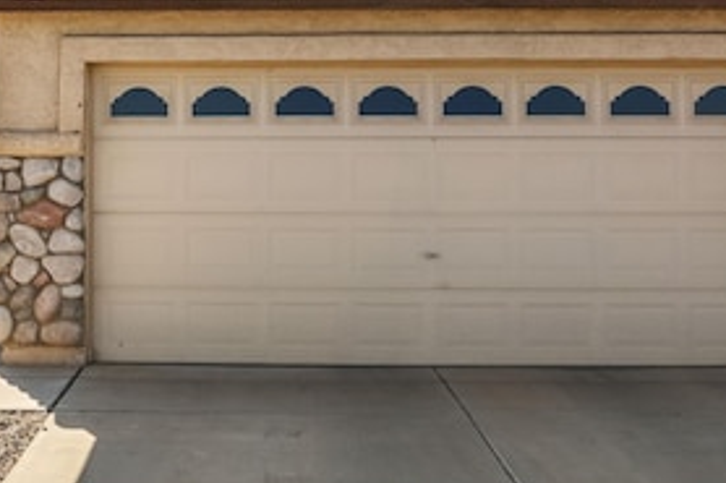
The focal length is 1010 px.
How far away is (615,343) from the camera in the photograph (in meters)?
9.29

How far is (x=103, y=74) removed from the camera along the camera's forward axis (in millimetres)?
8760

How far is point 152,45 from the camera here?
337 inches

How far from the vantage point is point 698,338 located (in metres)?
9.40

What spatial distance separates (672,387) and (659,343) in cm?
74

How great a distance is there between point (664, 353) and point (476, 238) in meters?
1.94

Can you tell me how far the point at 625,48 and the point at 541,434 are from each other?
143 inches

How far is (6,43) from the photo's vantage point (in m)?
8.44

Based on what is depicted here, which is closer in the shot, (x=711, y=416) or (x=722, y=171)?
(x=711, y=416)

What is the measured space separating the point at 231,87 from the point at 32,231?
7.11ft

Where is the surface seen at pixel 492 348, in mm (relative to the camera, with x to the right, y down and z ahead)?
(1106, 932, 9162)

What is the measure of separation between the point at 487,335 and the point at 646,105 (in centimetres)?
247

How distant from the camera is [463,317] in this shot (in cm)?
911

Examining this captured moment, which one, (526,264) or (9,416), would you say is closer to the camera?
(9,416)

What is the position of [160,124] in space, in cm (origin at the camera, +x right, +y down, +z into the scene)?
(-181, -105, 879)

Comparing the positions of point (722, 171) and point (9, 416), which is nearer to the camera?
point (9, 416)

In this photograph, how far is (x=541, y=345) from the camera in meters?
9.21

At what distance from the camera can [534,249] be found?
30.0 feet

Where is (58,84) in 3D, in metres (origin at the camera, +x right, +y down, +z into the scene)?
(-2.67, -1.37, 8.51)

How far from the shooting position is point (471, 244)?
9.08m

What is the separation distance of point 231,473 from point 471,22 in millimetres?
4615
